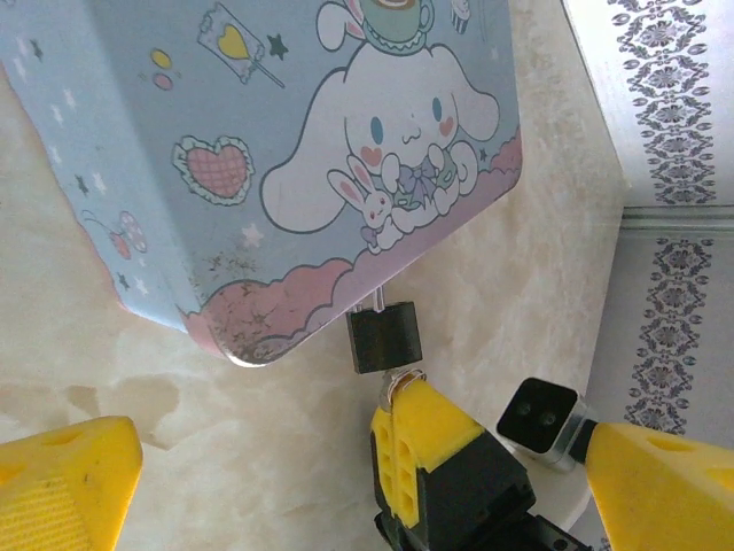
From this vantage point, how far off is pixel (x=310, y=506)? Answer: 23.7 centimeters
what depth is pixel (x=569, y=327) at Answer: 52.7 centimeters
What's the as-the-crow-flies distance from pixel (x=47, y=245) to pixel (x=310, y=506)? Answer: 17.8 centimeters
